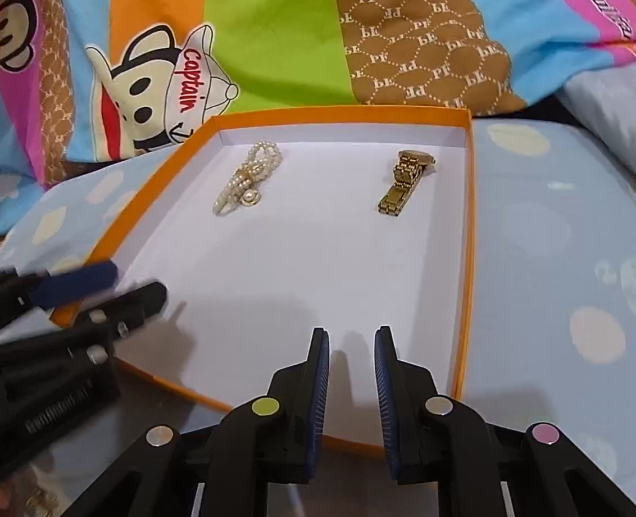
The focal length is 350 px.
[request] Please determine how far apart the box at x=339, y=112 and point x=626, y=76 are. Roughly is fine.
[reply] about 291 mm
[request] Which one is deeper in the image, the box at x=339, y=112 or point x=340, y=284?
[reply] the box at x=339, y=112
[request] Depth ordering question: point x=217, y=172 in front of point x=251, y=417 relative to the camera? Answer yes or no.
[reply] no
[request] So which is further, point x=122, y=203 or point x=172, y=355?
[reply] point x=122, y=203
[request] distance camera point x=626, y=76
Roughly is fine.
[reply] about 200 mm
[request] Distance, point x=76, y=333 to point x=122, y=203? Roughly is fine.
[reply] about 202 mm
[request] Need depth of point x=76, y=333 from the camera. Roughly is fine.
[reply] about 104 mm
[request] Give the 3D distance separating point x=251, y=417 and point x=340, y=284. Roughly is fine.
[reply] about 99 mm
